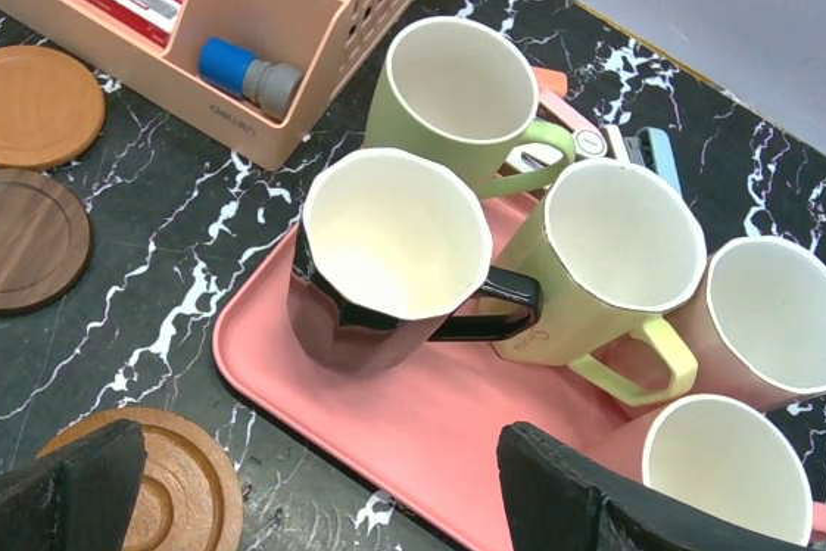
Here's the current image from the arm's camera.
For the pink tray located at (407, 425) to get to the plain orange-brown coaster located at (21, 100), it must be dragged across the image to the left.
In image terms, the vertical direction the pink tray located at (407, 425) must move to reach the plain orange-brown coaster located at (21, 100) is up.
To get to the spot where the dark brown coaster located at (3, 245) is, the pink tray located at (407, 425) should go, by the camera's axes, 0.223 m left, 0.100 m up and 0.012 m back.
